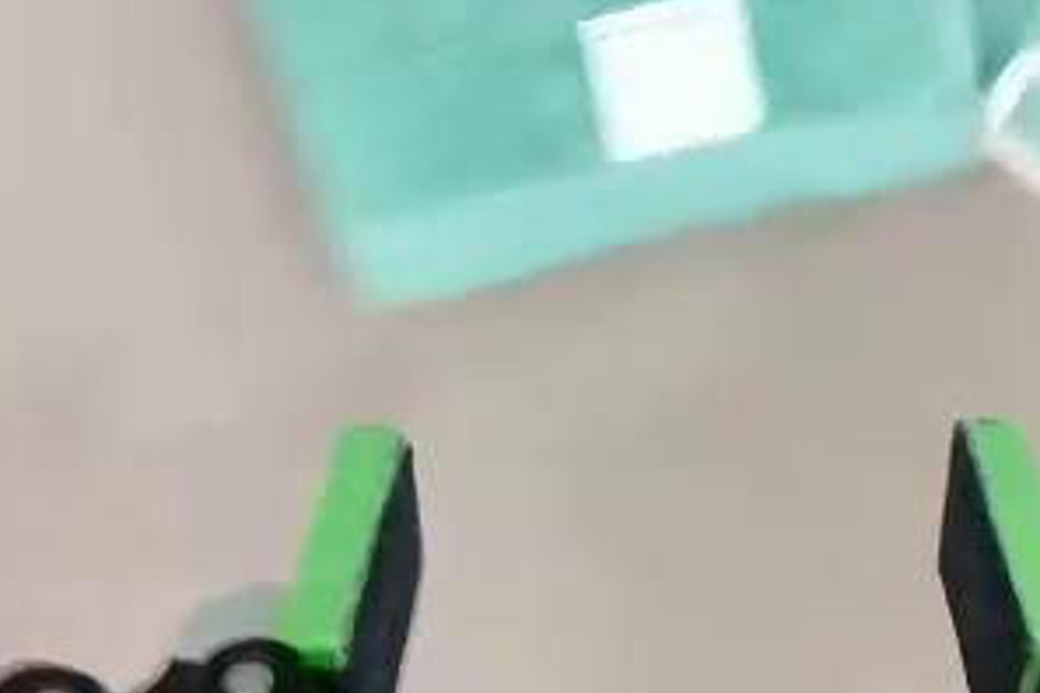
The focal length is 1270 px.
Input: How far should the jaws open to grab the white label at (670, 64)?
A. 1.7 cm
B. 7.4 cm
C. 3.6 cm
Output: C. 3.6 cm
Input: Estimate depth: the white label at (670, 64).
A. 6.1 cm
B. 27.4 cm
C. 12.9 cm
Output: B. 27.4 cm
